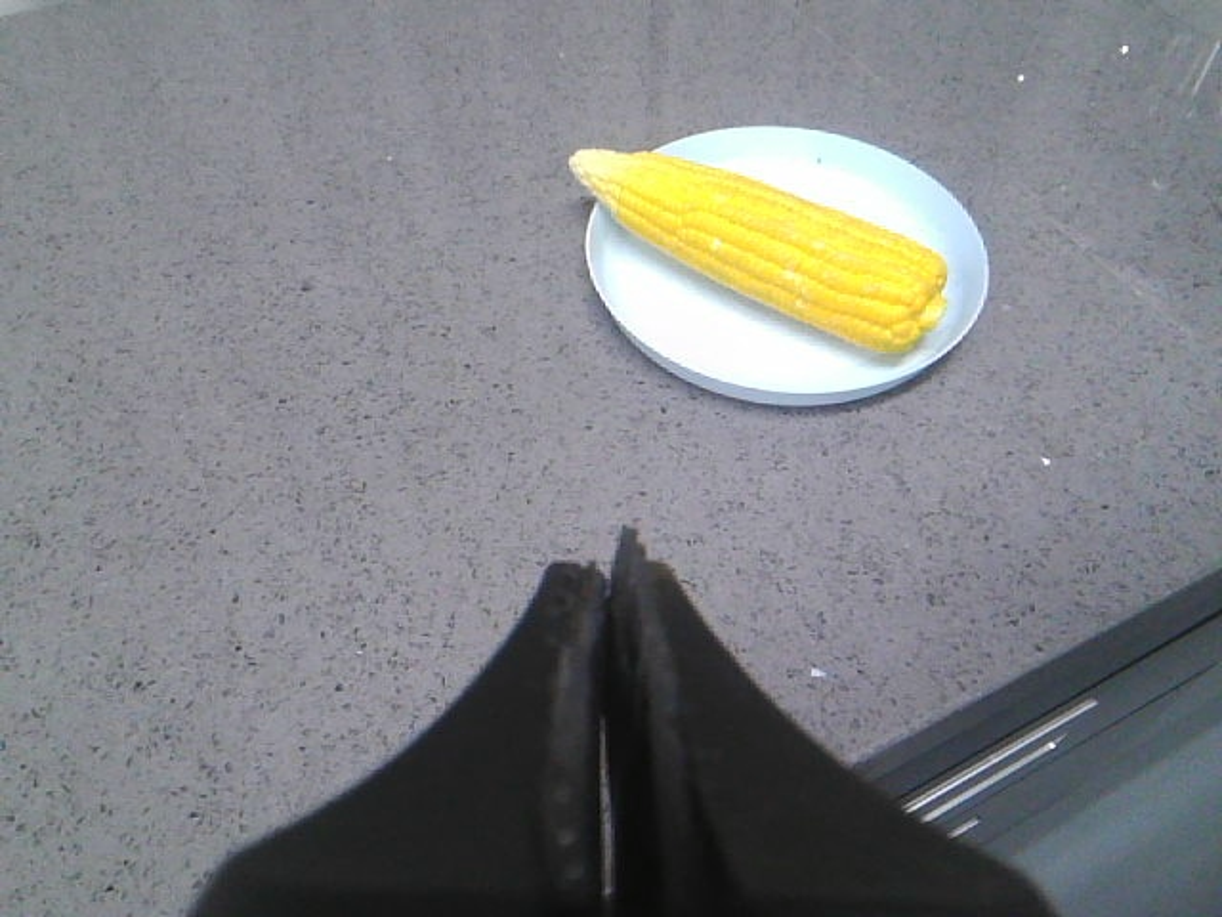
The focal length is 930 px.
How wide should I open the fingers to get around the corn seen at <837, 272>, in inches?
1.8 inches wide.
